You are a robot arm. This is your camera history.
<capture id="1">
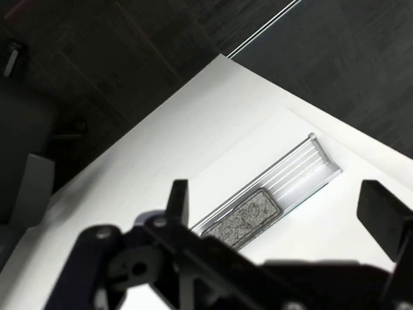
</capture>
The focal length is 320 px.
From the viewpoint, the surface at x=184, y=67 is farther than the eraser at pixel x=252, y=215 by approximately 1.0 metres.
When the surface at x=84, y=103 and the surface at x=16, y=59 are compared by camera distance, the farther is the surface at x=84, y=103.
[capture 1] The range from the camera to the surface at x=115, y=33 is 1.4 metres.
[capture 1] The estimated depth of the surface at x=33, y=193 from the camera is 1.0 metres.
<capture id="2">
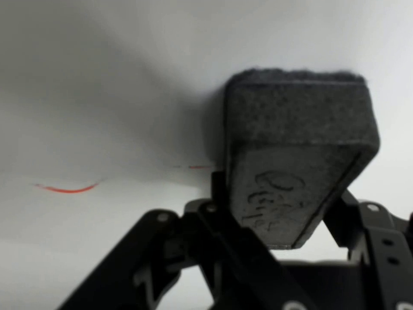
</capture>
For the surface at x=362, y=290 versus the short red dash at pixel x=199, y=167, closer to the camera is the surface at x=362, y=290.
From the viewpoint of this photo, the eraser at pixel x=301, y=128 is 0.1 metres away.
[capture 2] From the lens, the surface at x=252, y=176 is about 0.1 metres away.
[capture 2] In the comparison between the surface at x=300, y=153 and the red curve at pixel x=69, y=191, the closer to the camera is the surface at x=300, y=153.
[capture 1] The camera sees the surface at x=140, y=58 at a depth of 1.5 metres.
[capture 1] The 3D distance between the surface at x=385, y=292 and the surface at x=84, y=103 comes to 1.6 metres.
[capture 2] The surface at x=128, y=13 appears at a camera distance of 0.1 metres.
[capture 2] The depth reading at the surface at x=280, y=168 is 0.1 metres.
